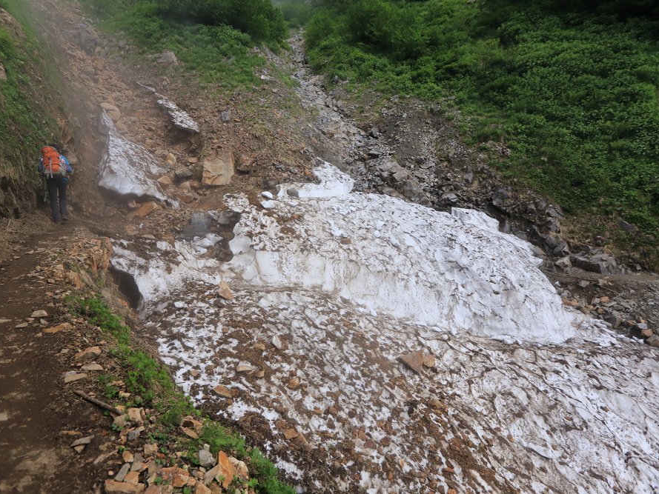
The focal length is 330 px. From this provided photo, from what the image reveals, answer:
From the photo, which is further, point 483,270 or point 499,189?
point 499,189

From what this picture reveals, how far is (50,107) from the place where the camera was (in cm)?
793

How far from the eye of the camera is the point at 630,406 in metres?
6.94

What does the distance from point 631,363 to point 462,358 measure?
3969 mm

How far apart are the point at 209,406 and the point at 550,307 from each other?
841cm

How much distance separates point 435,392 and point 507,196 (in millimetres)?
7939

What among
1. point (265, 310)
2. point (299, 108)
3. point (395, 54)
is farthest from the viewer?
point (395, 54)

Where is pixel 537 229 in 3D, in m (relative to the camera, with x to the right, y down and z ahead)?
(6.62, -0.57, 10.84)

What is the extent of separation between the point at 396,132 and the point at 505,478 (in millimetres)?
12415

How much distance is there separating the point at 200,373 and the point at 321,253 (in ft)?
13.9

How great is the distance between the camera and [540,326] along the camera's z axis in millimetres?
8375

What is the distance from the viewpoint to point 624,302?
29.2 feet

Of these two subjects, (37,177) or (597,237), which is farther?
(597,237)

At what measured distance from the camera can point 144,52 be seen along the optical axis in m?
13.1

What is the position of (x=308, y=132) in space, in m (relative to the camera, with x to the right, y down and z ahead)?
(-0.84, -4.50, 13.10)

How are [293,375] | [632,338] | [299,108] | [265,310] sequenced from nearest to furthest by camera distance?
1. [293,375]
2. [265,310]
3. [632,338]
4. [299,108]

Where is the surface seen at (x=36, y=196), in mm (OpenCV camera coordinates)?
(-6023, -1034, 6658)

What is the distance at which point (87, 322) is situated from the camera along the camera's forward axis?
4.47 meters

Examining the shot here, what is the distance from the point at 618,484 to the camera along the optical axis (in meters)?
5.86

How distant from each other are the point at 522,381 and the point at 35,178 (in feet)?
35.8

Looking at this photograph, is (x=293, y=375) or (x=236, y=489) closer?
(x=236, y=489)

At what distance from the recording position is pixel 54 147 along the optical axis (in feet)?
23.1

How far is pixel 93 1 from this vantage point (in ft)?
47.5
